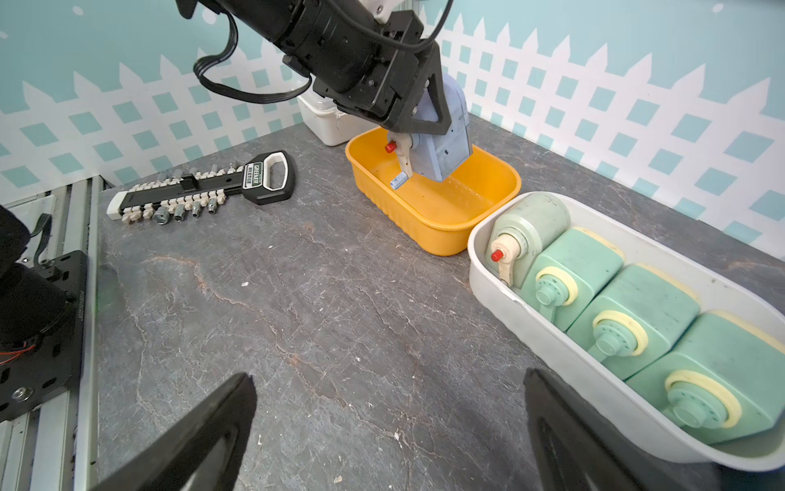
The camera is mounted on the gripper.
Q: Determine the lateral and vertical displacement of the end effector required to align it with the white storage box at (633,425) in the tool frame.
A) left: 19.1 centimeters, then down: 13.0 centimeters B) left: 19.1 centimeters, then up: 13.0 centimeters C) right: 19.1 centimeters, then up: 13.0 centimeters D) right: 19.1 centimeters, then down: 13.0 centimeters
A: D
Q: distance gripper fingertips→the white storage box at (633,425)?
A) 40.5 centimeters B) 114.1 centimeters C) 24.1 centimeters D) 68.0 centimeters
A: C
